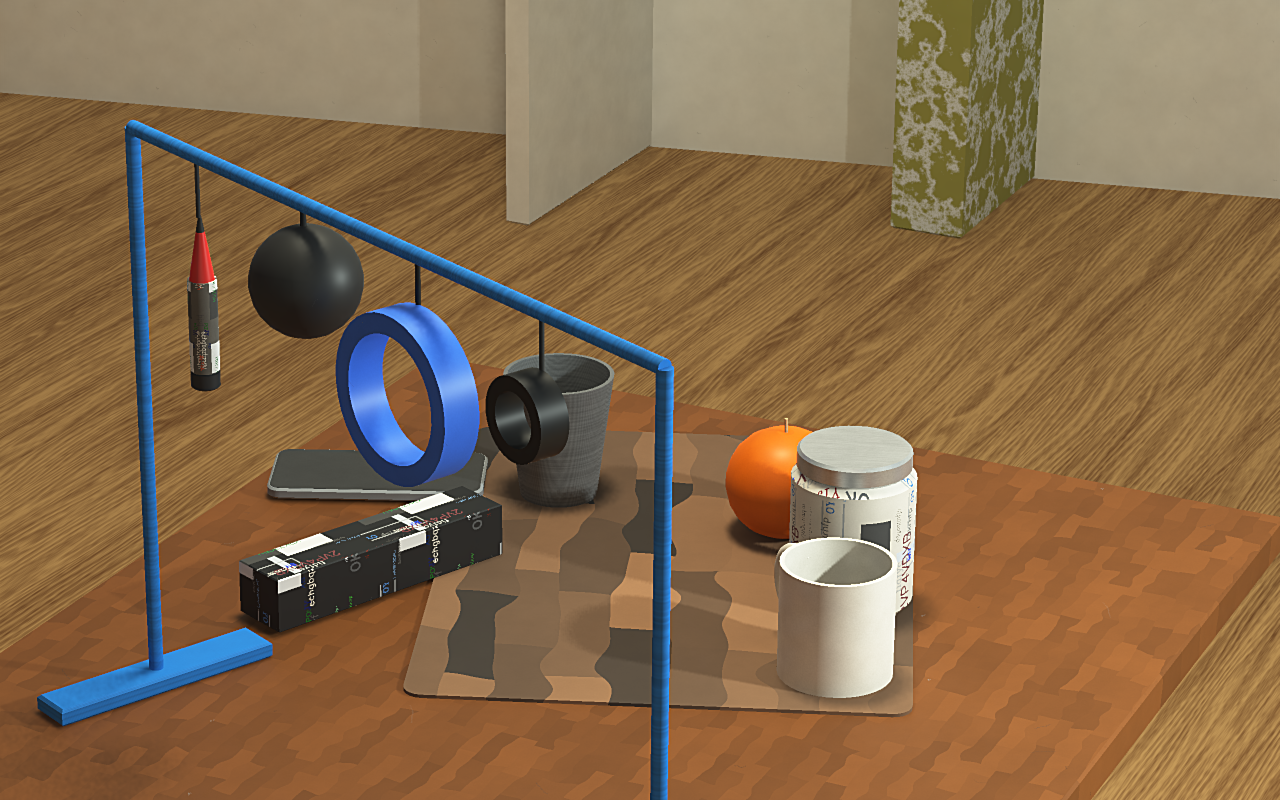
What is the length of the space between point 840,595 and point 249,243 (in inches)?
117.86

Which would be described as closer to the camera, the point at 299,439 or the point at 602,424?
the point at 602,424

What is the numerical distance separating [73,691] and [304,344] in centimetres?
254.2

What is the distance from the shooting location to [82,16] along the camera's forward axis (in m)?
5.77

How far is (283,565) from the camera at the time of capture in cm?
242.9

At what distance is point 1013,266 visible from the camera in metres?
5.15

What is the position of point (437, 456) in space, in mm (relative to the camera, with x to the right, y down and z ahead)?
(-111, 31, 1997)

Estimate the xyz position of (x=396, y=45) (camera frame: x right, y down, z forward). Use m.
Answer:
(-0.379, -0.551, 5.667)

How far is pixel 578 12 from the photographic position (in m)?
5.31

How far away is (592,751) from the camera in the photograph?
7.467 ft

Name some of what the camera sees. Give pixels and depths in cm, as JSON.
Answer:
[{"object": "ball", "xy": [305, 281], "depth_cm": 206.8}]

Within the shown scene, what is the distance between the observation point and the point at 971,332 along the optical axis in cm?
491.2

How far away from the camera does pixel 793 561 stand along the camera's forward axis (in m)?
2.37

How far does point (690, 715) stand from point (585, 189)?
3.16 metres

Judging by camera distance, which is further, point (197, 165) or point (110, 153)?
point (110, 153)

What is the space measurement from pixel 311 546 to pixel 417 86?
10.770 ft

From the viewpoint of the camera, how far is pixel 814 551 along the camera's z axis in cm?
238.0

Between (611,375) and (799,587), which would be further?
(611,375)
